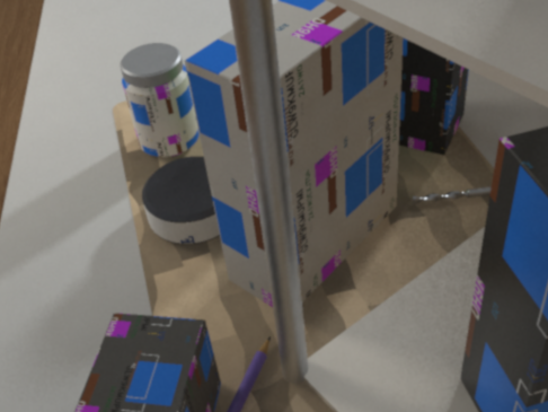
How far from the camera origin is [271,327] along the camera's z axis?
537 mm

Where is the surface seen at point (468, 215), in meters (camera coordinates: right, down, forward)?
(0.167, 0.008, 0.604)

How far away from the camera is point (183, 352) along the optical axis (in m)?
0.44

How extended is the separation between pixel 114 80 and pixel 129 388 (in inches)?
18.77

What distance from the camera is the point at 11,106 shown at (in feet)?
6.36

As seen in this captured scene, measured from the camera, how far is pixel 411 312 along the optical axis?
530 millimetres

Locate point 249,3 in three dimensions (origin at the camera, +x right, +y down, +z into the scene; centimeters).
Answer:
(-1.0, -8.6, 29.6)

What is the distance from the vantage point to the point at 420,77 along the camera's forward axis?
0.62 metres

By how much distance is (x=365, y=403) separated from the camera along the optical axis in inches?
18.85

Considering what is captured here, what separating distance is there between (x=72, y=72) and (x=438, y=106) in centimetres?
44.5

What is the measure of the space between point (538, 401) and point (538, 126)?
0.36 metres

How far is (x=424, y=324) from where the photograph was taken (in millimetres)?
521

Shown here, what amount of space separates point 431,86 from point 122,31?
1.481 ft

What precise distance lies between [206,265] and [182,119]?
0.524ft

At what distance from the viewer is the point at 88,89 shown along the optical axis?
2.630 ft

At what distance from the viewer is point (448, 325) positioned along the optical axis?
51.8cm

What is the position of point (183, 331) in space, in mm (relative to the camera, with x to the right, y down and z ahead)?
(-58, 80, 448)
